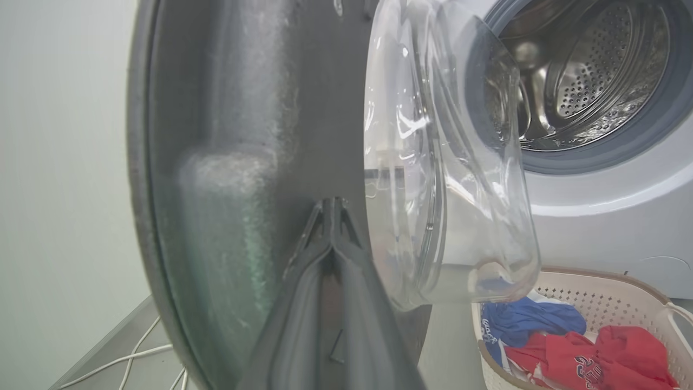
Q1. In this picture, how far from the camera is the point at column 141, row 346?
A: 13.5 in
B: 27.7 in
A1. B

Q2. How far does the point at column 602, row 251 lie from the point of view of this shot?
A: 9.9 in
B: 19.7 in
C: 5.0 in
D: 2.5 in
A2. B

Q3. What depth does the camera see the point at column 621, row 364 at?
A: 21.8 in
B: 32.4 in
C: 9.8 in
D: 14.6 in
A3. D

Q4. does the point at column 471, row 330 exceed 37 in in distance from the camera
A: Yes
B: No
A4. B

